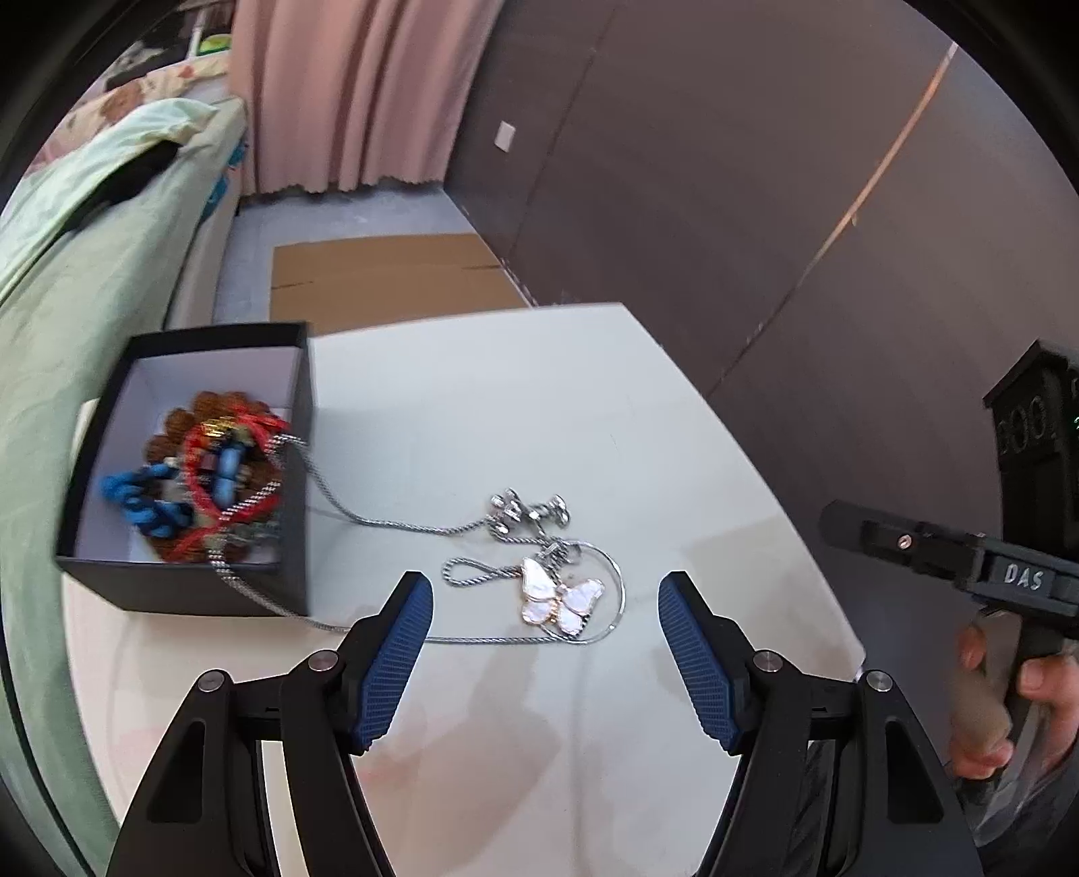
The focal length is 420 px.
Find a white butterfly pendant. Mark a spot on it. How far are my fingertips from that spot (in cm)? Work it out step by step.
Where the fingertips would meet: pixel (541, 577), depth: about 13.1 cm
White butterfly pendant: pixel (548, 601), depth: about 18.5 cm
Forward = object depth - fingertip depth = 18.5 - 13.1 = 5.4 cm
Right of the fingertips: about 0.3 cm
Down from the fingertips: about 2.6 cm
Distance = sqrt(forward^2 + right^2 + down^2) = sqrt(5.4^2 + 0.3^2 + 2.6^2) = 6.0 cm
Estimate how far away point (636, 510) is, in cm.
23.1
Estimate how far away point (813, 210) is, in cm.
41.9
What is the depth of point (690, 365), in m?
0.705
